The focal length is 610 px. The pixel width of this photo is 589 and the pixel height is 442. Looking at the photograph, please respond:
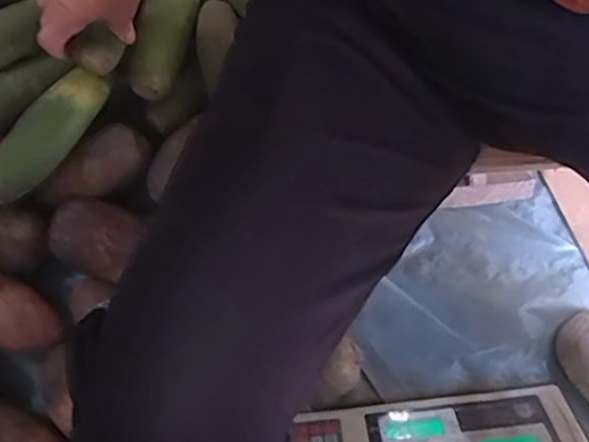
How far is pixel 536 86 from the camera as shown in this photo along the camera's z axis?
1.109 ft

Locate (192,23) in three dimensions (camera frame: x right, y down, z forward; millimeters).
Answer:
(-112, -217, 654)

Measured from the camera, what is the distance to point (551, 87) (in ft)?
1.105

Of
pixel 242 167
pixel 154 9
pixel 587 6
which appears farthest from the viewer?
pixel 154 9

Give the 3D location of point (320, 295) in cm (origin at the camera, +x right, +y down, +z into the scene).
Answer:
(1.3, 3.9, 31.9)

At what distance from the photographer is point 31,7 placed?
0.628m

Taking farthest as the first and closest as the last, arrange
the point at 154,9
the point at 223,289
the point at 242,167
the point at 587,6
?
the point at 154,9 → the point at 242,167 → the point at 223,289 → the point at 587,6

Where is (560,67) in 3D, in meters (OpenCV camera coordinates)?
(0.146, -0.084, 0.327)

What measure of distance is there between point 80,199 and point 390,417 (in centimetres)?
39.8

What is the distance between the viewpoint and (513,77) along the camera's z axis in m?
0.337

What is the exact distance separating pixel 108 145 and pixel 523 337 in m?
0.494

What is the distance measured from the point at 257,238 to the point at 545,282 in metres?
0.474

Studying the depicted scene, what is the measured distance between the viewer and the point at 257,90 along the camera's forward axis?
37.1 cm

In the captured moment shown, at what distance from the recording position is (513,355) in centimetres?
65.8

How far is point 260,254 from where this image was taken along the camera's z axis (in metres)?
0.318

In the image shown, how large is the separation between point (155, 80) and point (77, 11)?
111mm

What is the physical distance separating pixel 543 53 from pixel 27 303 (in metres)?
0.523

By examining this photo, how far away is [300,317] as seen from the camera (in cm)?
31.3

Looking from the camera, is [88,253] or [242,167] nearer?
[242,167]

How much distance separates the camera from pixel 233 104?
374 mm

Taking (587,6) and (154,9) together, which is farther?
(154,9)

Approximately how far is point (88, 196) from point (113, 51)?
163 mm

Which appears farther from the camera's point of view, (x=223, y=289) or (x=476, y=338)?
(x=476, y=338)
